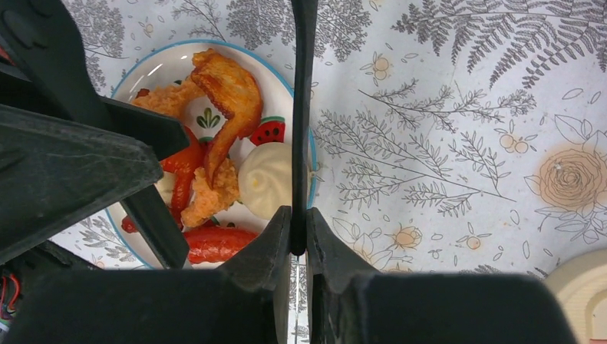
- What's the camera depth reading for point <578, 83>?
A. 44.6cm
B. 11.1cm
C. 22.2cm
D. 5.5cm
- C. 22.2cm
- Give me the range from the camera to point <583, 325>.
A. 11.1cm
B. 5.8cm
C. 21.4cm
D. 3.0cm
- C. 21.4cm
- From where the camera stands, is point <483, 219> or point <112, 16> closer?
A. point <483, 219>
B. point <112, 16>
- A. point <483, 219>
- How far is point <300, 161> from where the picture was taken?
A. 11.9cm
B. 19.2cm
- A. 11.9cm
